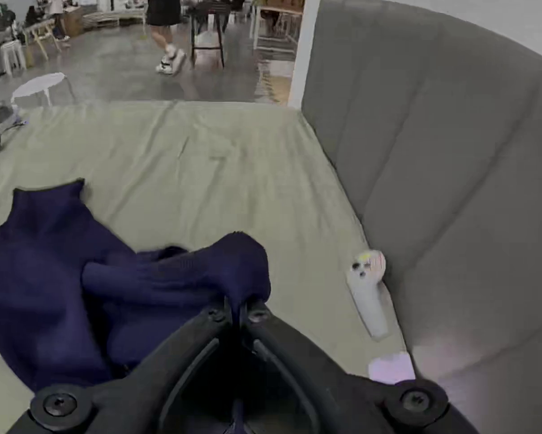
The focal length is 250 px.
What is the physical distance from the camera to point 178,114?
2.095 ft

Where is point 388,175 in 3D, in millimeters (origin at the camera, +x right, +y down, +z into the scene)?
(175, -57, 351)

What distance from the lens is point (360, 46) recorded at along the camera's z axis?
368 mm

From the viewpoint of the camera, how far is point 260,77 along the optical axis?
2.339 m

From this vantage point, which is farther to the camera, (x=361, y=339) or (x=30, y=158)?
(x=30, y=158)

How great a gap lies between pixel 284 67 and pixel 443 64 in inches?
115.95

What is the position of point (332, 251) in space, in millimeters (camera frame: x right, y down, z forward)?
(101, 58, 412)

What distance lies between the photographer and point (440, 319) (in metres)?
0.251

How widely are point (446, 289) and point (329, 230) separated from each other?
229 millimetres

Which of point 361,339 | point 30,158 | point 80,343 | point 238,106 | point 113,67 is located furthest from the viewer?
point 113,67

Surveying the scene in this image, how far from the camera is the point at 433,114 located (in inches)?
9.89

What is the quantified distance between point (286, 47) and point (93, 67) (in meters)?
2.943

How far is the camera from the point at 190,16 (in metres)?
1.974

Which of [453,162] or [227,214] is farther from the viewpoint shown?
[227,214]

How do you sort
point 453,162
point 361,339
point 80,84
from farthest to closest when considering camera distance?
point 80,84 → point 361,339 → point 453,162

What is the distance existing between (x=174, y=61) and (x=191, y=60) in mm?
222

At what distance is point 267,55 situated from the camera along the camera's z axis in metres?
3.034

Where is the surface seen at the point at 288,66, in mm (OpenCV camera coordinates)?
(259, -1834, 2766)

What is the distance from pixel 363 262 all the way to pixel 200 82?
2.308m

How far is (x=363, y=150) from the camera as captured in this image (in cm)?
41.0

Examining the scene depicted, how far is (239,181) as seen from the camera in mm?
485

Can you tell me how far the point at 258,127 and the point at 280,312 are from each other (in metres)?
0.480

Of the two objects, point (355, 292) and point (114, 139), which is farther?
point (114, 139)
